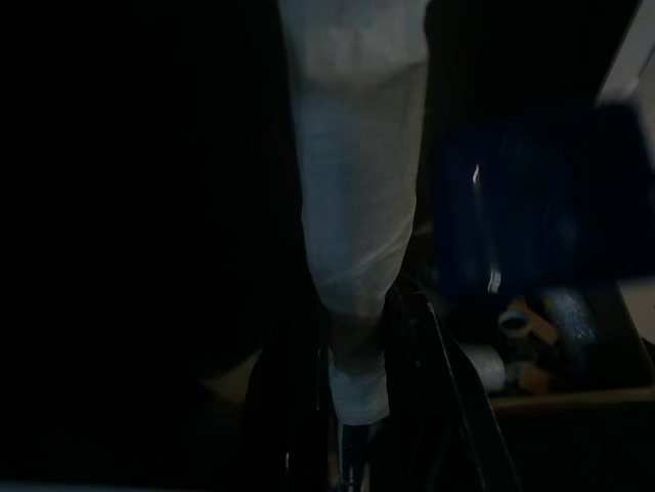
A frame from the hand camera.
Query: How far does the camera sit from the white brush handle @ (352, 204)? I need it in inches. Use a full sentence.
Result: The depth of the white brush handle @ (352, 204) is 2.5in.
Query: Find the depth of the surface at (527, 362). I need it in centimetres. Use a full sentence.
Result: Looking through the camera, the surface at (527, 362) is about 68.7cm away.
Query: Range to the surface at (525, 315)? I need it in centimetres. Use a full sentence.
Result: Seen from the camera, the surface at (525, 315) lies at a depth of 70.2cm.
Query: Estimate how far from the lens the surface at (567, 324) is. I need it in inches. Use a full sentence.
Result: The range from the camera to the surface at (567, 324) is 28.2in.
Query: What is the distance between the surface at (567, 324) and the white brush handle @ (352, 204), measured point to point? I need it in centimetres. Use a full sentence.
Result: The white brush handle @ (352, 204) lies at a distance from the surface at (567, 324) of about 78.8cm.
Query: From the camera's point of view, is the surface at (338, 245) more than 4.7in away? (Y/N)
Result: N
